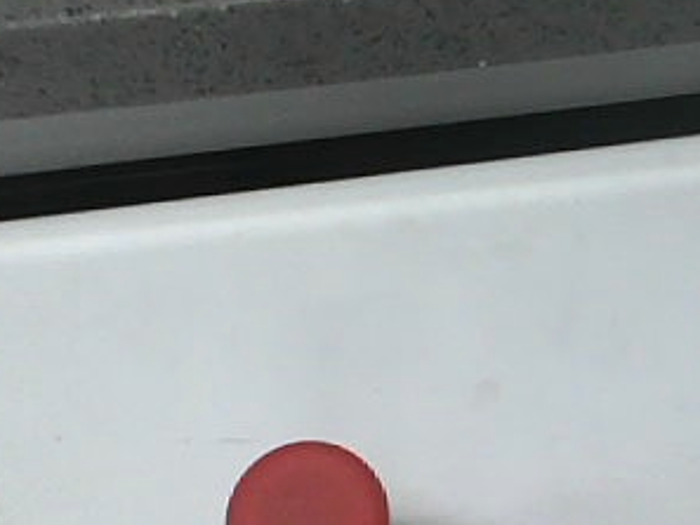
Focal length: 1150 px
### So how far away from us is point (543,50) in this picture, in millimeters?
roughly 346 mm

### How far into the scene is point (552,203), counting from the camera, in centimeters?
roughly 39.4 cm

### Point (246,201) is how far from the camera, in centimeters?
roughly 40.0 cm

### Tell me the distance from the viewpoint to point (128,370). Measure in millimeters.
roughly 370 mm

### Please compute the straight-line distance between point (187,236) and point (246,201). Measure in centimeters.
roughly 2.4 cm

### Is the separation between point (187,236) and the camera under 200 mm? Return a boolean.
false

